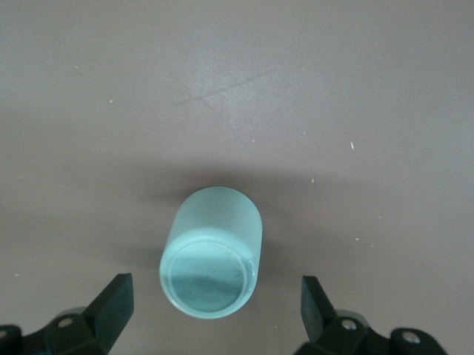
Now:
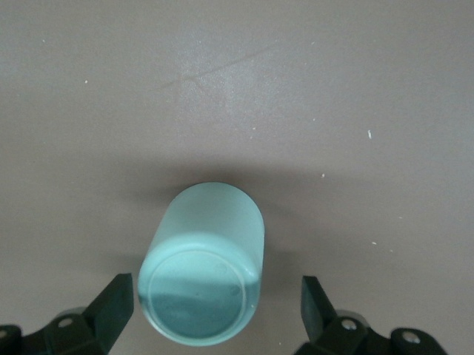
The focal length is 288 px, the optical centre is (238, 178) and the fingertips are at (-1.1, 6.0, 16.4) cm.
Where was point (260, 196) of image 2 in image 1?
[258, 198]
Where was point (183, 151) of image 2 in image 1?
[193, 160]
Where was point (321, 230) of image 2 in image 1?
[310, 227]
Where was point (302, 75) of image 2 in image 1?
[294, 95]
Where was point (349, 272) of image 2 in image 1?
[336, 264]
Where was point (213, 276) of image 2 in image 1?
[220, 262]
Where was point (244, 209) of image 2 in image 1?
[245, 209]
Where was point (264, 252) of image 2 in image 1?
[262, 245]
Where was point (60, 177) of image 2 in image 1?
[87, 181]
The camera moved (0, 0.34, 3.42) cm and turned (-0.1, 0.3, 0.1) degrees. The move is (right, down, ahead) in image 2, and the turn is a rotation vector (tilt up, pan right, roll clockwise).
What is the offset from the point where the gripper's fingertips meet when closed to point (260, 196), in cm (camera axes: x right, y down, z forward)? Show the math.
In image 1: (258, 198)
Lens distortion: small
With the camera's turn undone = (258, 198) rotated by (0.1, -0.3, -0.1) degrees = (257, 197)
Parallax in x = 257 - 260 = -3 px, too small to triangulate
Depth: about 20.6 cm
Right of the camera = (x - centre x) * depth / focal length = (260 - 238) * 20.6 / 288 = 1.6 cm
Down from the camera = (y - centre y) * depth / focal length = (196 - 178) * 20.6 / 288 = 1.3 cm
From the fingertips = (right, down, depth) - fingertips = (1.6, 1.3, 20.6) - (-1.1, 6.0, 16.4) = (2.7, -4.7, 4.2) cm
Is that point where the fingertips would close? no
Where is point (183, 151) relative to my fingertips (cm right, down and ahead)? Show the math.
In image 1: (193, 160)
Lens distortion: small
With the camera's turn undone = (193, 160) rotated by (0.1, -0.3, -0.1) degrees = (191, 160)
Parallax in y = 160 - 151 = 9 px, too small to triangulate
Depth: about 20.0 cm
Right of the camera = (x - centre x) * depth / focal length = (183 - 238) * 20.0 / 288 = -3.8 cm
Down from the camera = (y - centre y) * depth / focal length = (151 - 178) * 20.0 / 288 = -1.9 cm
From the fingertips = (right, down, depth) - fingertips = (-3.8, -1.9, 20.0) - (-1.1, 6.0, 16.4) = (-2.7, -7.9, 3.6) cm
Is that point where the fingertips would close? no
